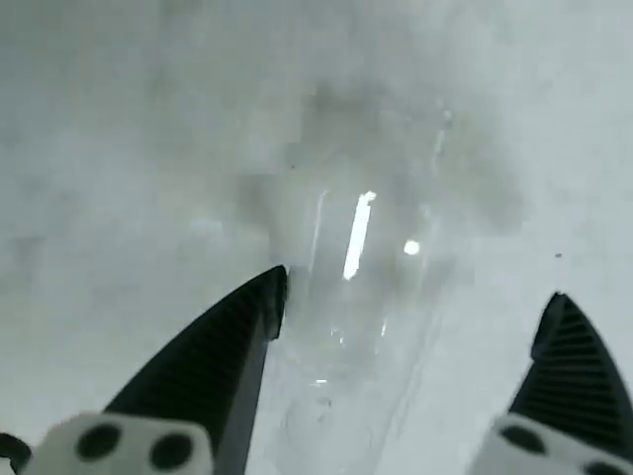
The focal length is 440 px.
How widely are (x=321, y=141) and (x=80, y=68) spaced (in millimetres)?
68

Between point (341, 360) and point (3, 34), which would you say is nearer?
point (3, 34)

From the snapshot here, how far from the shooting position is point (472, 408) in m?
0.165

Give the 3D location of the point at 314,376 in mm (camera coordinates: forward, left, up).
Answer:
(163, 5, -51)

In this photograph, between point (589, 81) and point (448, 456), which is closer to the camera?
point (589, 81)

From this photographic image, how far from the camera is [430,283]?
14.4 cm

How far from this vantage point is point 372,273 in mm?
143

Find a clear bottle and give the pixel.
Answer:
(346, 327)

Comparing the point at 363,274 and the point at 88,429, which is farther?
the point at 363,274

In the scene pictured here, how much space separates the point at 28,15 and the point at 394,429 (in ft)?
0.583

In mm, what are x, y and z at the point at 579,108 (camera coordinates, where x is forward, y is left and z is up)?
(118, -67, 34)

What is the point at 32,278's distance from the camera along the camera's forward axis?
5.94 inches

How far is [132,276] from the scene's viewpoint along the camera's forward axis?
14.8cm

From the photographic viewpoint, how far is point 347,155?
0.127m

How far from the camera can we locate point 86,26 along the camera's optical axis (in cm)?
11.6

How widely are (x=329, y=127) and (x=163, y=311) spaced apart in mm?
85

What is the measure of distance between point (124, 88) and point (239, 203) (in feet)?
0.144

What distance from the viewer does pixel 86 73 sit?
0.121 metres
